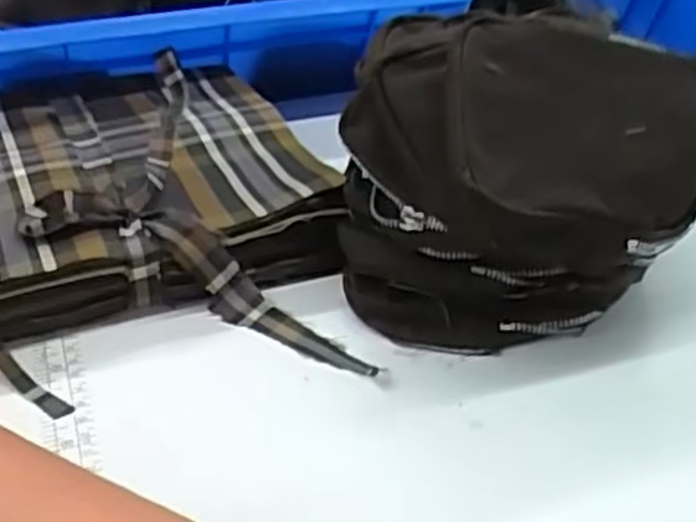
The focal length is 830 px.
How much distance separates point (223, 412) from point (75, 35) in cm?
29.6

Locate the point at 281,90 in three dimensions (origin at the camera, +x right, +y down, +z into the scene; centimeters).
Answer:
(-5.4, -13.8, 66.4)

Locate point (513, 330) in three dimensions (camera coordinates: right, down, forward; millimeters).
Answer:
(81, 34, 416)

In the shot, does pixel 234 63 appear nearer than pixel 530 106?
No

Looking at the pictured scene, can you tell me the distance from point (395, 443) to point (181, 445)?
96 millimetres

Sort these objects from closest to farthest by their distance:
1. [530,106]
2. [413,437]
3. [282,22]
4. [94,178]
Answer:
1. [413,437]
2. [530,106]
3. [94,178]
4. [282,22]

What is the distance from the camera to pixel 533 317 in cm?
41.7

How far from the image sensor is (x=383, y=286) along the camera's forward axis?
0.424 metres

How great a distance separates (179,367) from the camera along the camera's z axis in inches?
15.66

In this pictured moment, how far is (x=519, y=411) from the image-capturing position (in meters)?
0.377

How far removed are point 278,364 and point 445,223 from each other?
105 mm

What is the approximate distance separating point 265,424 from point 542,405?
0.124m

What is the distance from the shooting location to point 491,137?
391mm

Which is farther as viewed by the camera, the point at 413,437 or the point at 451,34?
the point at 451,34

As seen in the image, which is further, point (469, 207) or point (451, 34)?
point (451, 34)

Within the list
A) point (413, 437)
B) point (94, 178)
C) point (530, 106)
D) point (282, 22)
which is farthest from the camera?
point (282, 22)

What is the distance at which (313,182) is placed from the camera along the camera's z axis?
46.0 centimetres

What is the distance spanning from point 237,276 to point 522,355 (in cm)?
14.9

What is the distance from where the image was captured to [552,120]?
1.304 feet

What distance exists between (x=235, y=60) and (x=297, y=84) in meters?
0.067

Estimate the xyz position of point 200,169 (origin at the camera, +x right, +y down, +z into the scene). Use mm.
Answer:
(-86, -53, 476)

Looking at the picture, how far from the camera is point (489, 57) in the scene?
40.4 cm

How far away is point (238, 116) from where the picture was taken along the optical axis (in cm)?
52.6
